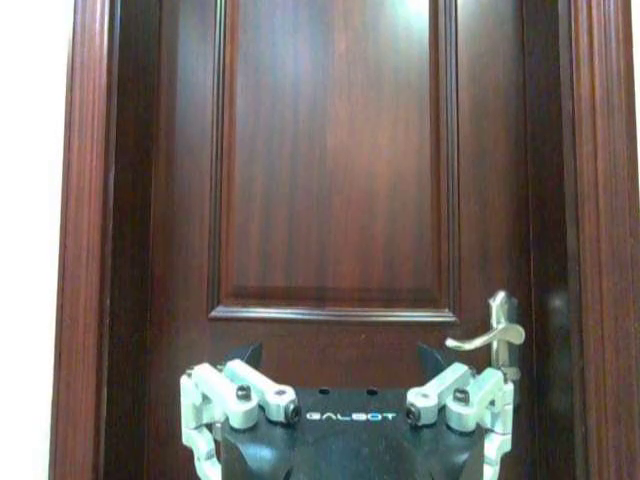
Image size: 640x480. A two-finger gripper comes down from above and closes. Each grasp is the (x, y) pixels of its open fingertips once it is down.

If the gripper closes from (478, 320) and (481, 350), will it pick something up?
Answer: Yes

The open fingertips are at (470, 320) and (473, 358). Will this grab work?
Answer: Yes

